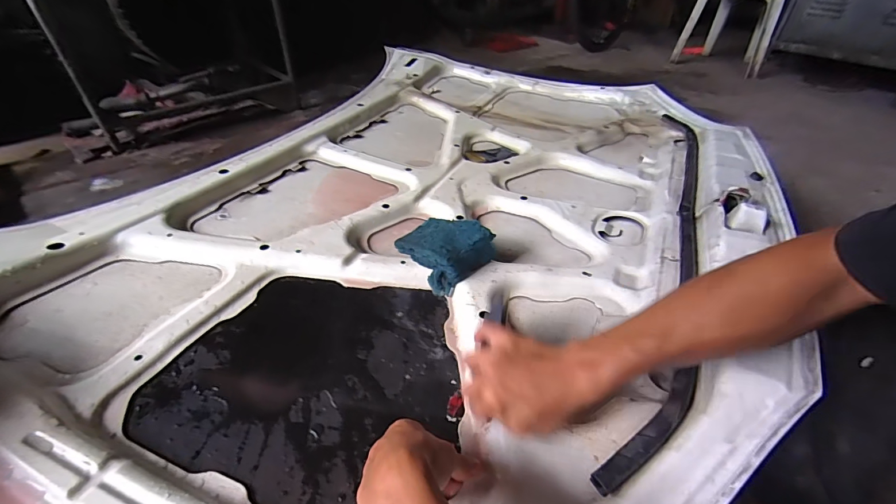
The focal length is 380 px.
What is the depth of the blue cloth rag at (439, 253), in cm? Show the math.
Endpoints: (429, 286), (493, 233)
Physical size ≈ 12.3 cm
Apparent size = √((493 - 429)² + (286 - 233)²) = 83 px
Depth = focal length · physical size / apparent size = 380 · 12.3 / 83 = 56.3 cm
